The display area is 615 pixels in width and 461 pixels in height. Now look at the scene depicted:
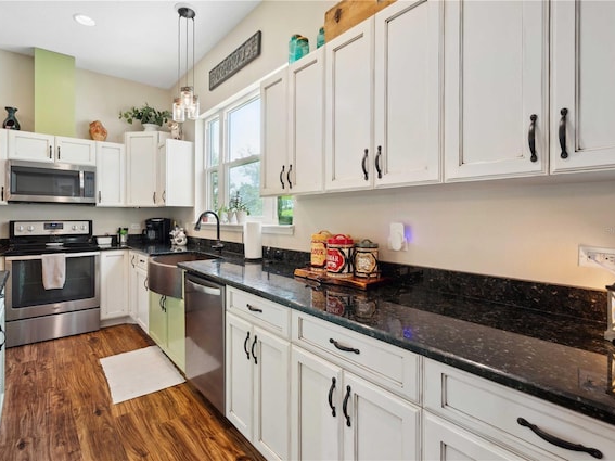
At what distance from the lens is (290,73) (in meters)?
1.94

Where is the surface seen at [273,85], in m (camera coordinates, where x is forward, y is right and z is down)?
(2.08, -0.22, -0.93)

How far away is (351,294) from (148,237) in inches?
139

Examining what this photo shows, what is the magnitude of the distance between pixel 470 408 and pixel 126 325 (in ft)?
12.7

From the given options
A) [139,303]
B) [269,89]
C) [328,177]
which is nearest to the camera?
[328,177]

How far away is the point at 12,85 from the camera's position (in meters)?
3.46

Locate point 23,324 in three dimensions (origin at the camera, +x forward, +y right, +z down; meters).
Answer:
(3.07, -2.75, 0.91)

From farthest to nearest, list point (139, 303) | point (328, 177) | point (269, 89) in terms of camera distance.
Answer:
point (139, 303) > point (269, 89) > point (328, 177)

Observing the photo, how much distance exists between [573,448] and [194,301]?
6.37 ft

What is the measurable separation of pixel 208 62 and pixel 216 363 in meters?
3.06

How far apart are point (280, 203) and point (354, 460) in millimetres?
1890

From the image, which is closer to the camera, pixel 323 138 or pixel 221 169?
pixel 323 138

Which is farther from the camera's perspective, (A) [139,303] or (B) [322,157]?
(A) [139,303]

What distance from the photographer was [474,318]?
1.15 metres

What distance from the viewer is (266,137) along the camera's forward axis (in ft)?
7.07

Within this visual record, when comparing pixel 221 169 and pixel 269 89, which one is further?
pixel 221 169

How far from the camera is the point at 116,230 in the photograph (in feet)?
13.5

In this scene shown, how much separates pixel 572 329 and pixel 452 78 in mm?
933

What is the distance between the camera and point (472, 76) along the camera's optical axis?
116 cm

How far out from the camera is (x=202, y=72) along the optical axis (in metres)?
3.60

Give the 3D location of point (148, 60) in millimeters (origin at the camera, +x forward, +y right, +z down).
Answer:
(3609, -1798, -1916)

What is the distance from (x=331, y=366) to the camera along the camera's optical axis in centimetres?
122

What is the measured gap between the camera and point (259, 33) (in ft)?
8.81
